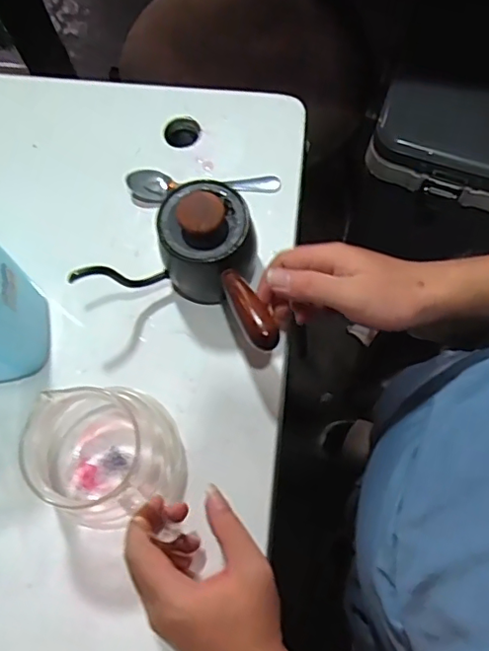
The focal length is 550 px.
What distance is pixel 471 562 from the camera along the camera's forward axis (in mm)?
281

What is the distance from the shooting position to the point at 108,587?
0.42 metres

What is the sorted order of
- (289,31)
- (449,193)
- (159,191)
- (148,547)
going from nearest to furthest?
(148,547)
(159,191)
(449,193)
(289,31)

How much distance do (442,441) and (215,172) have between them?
0.32 m

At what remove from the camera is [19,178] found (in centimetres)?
54.4

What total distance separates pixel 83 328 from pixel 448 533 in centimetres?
32.9

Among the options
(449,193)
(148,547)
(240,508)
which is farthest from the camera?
(449,193)

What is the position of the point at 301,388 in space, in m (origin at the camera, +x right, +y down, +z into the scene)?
(0.145, 0.158, 1.389)

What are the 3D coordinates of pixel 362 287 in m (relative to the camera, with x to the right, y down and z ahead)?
(0.079, -0.026, 0.372)

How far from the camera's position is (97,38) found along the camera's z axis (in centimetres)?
166.3

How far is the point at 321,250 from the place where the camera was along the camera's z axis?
403 millimetres

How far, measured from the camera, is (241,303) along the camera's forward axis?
1.346 ft

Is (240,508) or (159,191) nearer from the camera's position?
(240,508)

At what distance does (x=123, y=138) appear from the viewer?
21.56 inches

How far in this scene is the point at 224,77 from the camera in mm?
829

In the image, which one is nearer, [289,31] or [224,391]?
[224,391]

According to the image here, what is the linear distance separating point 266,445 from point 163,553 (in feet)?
0.41

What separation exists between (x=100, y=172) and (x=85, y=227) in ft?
0.19

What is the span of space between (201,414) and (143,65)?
0.61 meters

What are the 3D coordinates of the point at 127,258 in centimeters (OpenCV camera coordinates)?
(-10.6, -6.1, 50.7)

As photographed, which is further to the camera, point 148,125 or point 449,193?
point 449,193

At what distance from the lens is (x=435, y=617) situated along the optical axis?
0.30m

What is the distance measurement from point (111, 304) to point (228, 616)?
270 millimetres
